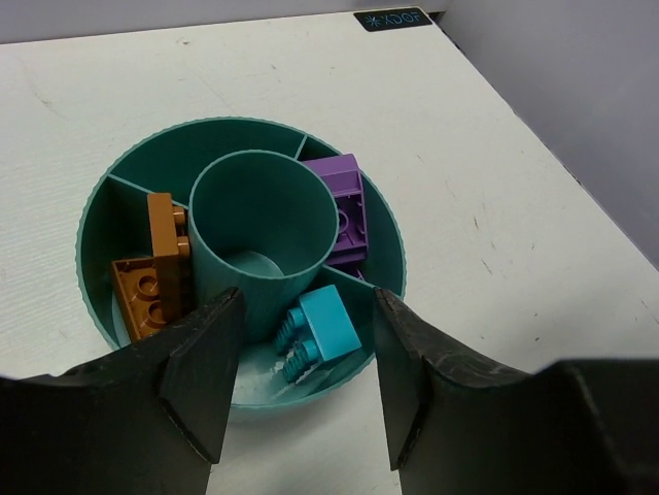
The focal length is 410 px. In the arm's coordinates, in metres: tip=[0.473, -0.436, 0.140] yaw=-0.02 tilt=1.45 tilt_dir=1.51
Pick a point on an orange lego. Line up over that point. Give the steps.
Orange lego: pixel (170, 241)
Going straight down, the gripper lands at: (265, 361)
Offset right in the picture ~ -0.052 m
Offset up in the picture ~ 0.023 m
Picture right, in the arm's axes = (cos(yaw), sin(yaw)) = (cos(-0.02), sin(-0.02)) = (1.000, -0.020)
Picture up, in the arm's axes = (-sin(yaw), cos(yaw)) = (0.020, 1.000)
Move = offset right * picture right + offset up * picture up = -0.052 * (1.000, -0.020) + 0.023 * (0.020, 1.000) = (-0.052, 0.024) m
Target = tip + move = (0.473, -0.436) + (-0.052, 0.024) = (0.421, -0.412) m
Length of the move = sqrt((-0.052)**2 + 0.024**2) = 0.057 m
Already lined up (within 0.02 m)? 0.057 >= 0.02, so no
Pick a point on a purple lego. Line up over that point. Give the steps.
Purple lego: pixel (340, 172)
Going straight down, the gripper lands at: (265, 361)
Offset right in the picture ~ 0.020 m
Offset up in the picture ~ 0.081 m
Picture right, in the arm's axes = (cos(yaw), sin(yaw)) = (cos(-0.02), sin(-0.02)) = (1.000, -0.020)
Picture up, in the arm's axes = (-sin(yaw), cos(yaw)) = (0.020, 1.000)
Move = offset right * picture right + offset up * picture up = 0.020 * (1.000, -0.020) + 0.081 * (0.020, 1.000) = (0.022, 0.081) m
Target = tip + move = (0.473, -0.436) + (0.022, 0.081) = (0.495, -0.355) m
Length of the move = sqrt(0.022**2 + 0.081**2) = 0.084 m
Already lined up (within 0.02 m)? 0.084 >= 0.02, so no
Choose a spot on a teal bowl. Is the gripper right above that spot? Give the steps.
Teal bowl: pixel (166, 164)
Going straight down, the gripper lands at: (265, 361)
Offset right in the picture ~ -0.068 m
Offset up in the picture ~ 0.087 m
Picture right, in the arm's axes = (cos(yaw), sin(yaw)) = (cos(-0.02), sin(-0.02)) = (1.000, -0.020)
Picture up, in the arm's axes = (-sin(yaw), cos(yaw)) = (0.020, 1.000)
Move = offset right * picture right + offset up * picture up = -0.068 * (1.000, -0.020) + 0.087 * (0.020, 1.000) = (-0.066, 0.088) m
Target = tip + move = (0.473, -0.436) + (-0.066, 0.088) = (0.407, -0.348) m
Length of the move = sqrt((-0.066)**2 + 0.088**2) = 0.110 m
Lined up (within 0.02 m)? 0.110 >= 0.02, so no
